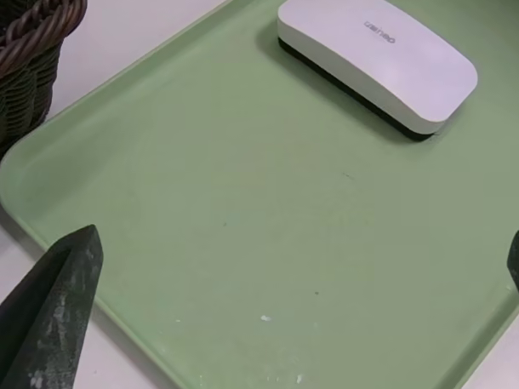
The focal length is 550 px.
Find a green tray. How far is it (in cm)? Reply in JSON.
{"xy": [305, 284], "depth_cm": 30.0}
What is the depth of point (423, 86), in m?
0.33
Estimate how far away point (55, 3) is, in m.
0.24
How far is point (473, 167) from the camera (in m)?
0.34
